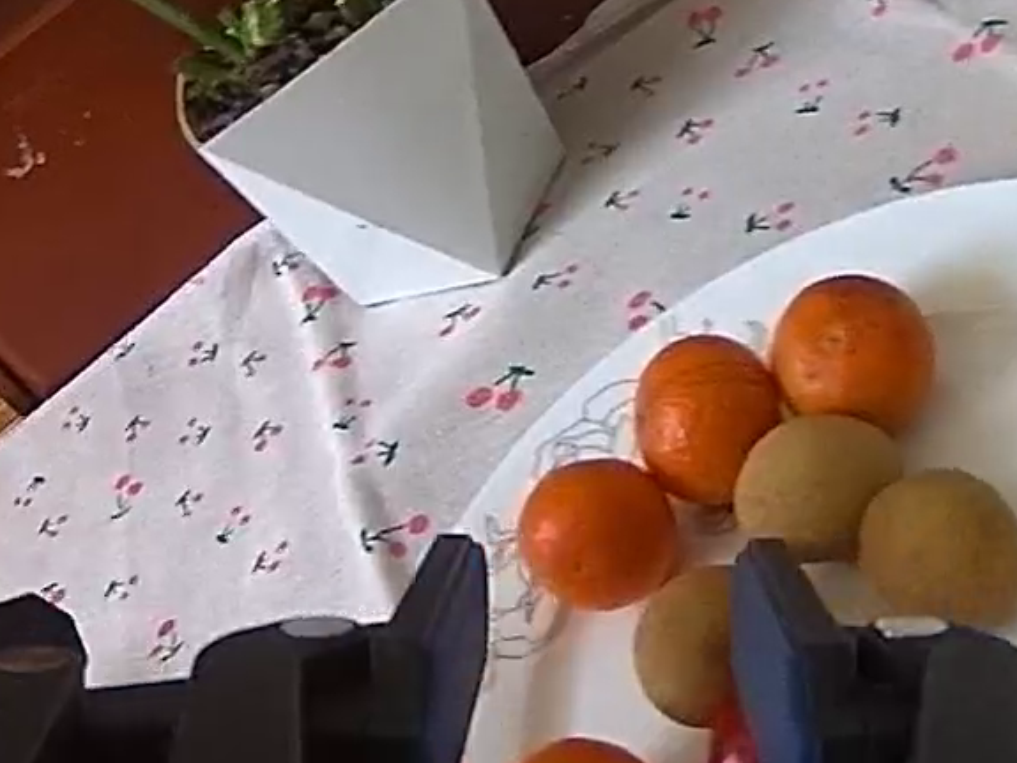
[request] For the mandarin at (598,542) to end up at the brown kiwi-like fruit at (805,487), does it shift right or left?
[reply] right
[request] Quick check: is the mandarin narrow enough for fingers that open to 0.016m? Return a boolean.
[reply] false
